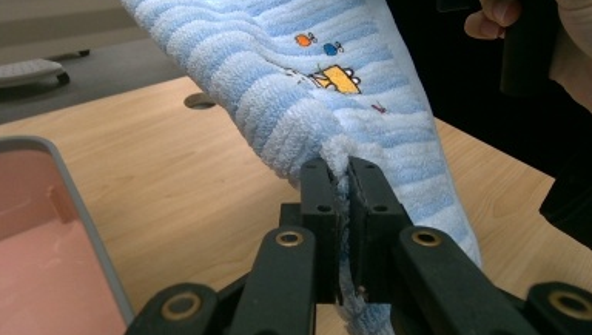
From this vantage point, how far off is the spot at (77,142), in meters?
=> 0.399
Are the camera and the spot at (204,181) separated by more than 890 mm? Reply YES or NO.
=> NO
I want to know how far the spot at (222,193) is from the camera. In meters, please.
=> 0.347
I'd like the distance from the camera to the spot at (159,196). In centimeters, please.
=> 34.0
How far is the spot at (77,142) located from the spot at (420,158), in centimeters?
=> 39.9
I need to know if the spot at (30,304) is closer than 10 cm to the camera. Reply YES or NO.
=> NO
